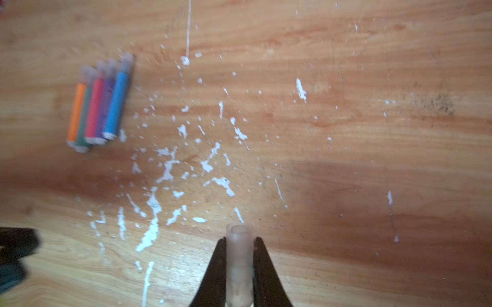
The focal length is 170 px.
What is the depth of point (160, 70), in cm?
27.1
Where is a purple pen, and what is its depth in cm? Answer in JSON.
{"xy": [113, 64], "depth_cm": 28.9}
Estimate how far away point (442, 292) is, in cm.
14.1
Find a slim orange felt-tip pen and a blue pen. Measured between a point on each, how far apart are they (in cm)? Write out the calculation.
Slim orange felt-tip pen: pixel (70, 136), depth ≈ 25.4 cm
Blue pen: pixel (110, 132), depth ≈ 24.5 cm
Difference in the image plane ≈ 6.6 cm
Depth difference = 25.4 - 24.5 = 0.9 cm
Total distance = sqrt(difference in the image plane^2 + depth difference^2) = sqrt(6.6^2 + 0.9^2) = 6.7 cm
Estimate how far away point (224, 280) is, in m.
0.07
